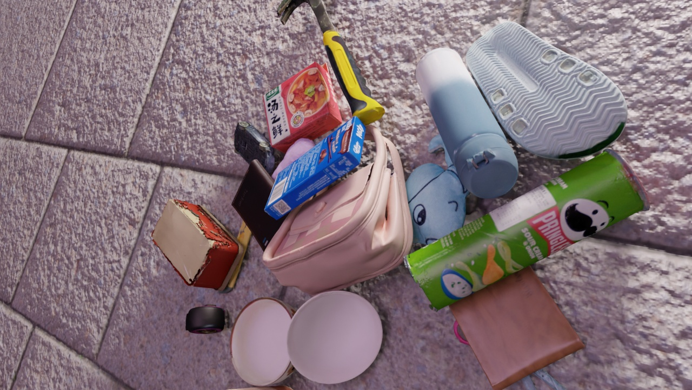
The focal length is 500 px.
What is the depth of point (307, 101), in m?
0.77
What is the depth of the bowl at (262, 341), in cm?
67.6
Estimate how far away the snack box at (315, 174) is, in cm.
66.4
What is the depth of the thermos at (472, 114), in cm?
58.0
